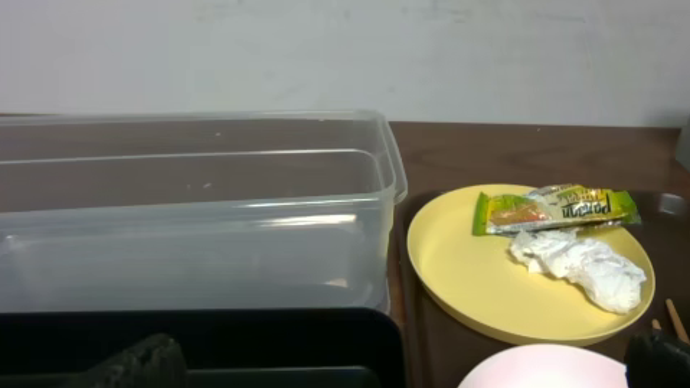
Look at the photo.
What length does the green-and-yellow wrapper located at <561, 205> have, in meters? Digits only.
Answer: 0.133
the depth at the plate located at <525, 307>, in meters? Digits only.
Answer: 0.331
